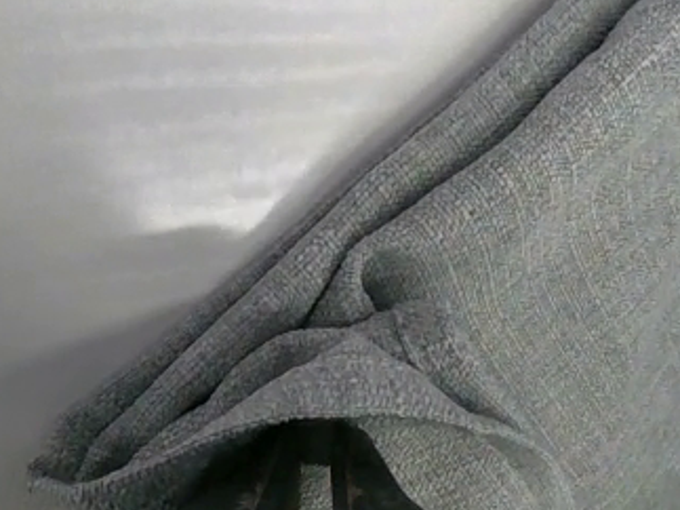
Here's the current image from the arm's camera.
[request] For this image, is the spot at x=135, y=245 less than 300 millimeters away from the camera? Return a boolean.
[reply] true
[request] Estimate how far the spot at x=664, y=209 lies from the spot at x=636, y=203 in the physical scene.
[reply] 10 millimeters
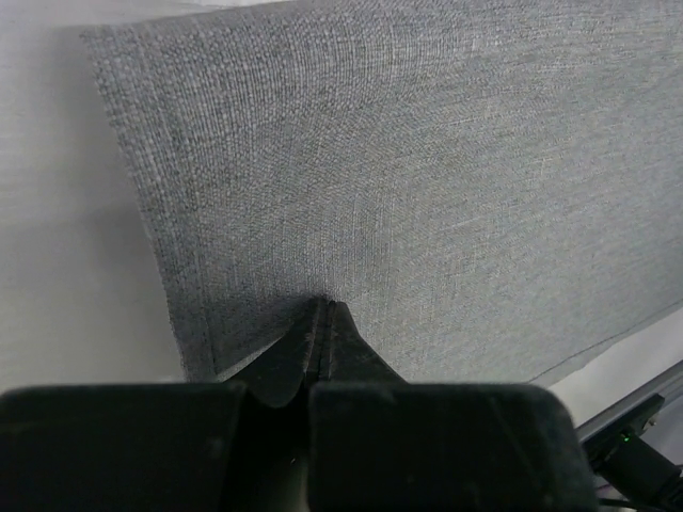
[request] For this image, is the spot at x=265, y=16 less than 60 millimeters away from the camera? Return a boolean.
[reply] false
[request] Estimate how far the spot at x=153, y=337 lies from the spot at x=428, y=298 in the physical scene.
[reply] 108 millimeters
